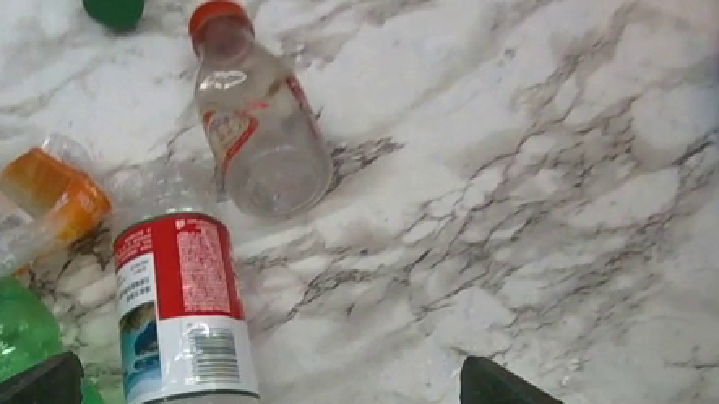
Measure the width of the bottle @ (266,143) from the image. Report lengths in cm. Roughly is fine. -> The bottle @ (266,143): about 6 centimeters.
